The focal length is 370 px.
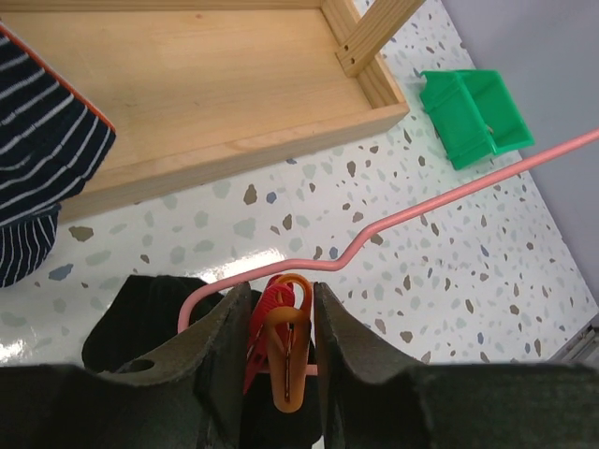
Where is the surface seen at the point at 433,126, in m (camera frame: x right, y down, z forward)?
(0.217, -0.171, 0.616)

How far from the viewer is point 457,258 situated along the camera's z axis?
0.54 m

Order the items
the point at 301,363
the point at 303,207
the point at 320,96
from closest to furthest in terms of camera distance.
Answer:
1. the point at 301,363
2. the point at 303,207
3. the point at 320,96

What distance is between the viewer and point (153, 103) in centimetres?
39.6

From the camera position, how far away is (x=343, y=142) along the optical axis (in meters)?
0.51

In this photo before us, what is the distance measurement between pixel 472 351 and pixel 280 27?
52.8 cm

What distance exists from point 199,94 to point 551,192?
2.169 ft

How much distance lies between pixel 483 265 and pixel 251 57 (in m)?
0.46

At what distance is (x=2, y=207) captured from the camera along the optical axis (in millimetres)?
143

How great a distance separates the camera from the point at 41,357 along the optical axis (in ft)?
0.95

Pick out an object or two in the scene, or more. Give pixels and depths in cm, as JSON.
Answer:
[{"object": "orange-and-red clip", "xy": [283, 351], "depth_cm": 14.1}]

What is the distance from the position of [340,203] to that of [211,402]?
0.41 m

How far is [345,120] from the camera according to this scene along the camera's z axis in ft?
1.49

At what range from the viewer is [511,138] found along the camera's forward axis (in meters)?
0.61

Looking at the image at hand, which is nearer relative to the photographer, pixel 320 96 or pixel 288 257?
pixel 288 257

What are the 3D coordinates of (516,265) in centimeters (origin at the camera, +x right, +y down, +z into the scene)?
(34.9, 6.2, 59.9)

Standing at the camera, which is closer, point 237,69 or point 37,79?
point 37,79

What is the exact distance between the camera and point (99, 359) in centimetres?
30.3
